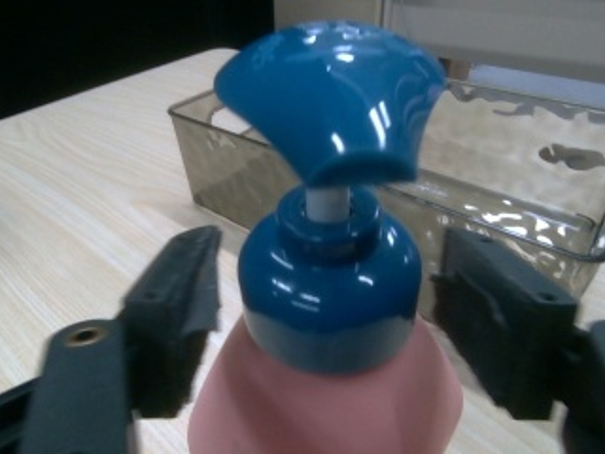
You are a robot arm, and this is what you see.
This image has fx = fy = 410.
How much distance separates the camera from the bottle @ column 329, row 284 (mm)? 69 mm
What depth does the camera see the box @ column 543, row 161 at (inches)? 11.4 in
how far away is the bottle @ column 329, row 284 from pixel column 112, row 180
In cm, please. 34.0 cm
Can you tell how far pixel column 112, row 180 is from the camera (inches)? 14.1 in
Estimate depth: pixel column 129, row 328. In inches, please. 2.6 in
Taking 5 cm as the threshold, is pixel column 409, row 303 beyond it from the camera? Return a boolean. True
